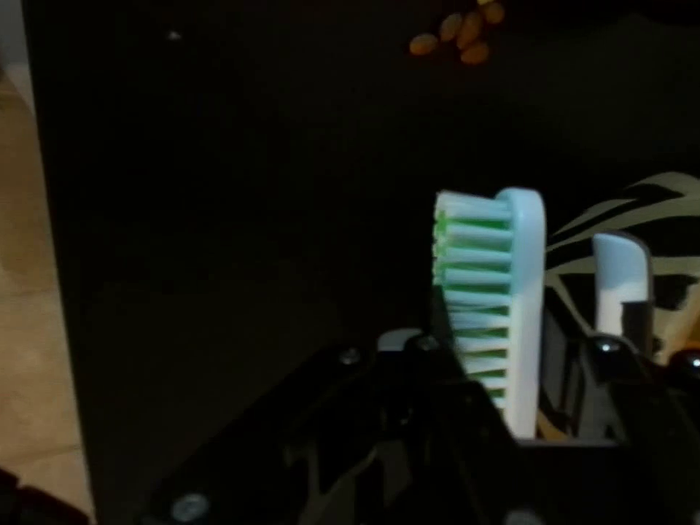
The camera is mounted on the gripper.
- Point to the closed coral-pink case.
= not visible
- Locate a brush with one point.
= (529, 291)
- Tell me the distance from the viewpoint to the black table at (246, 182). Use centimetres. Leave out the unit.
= 26.5
